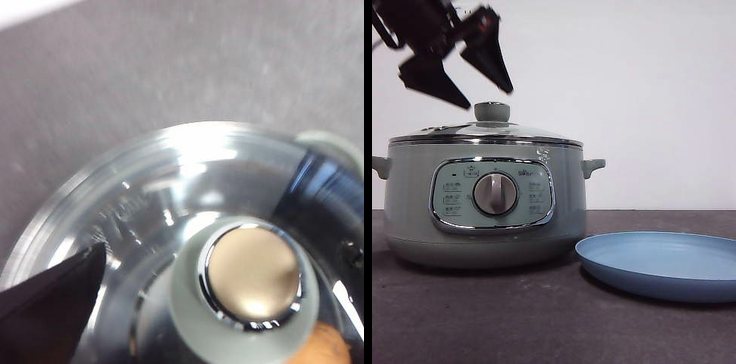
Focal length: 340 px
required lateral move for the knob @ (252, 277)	Right.
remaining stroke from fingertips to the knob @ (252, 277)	0.6 cm.
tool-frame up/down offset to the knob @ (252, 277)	Down 1.6 cm.
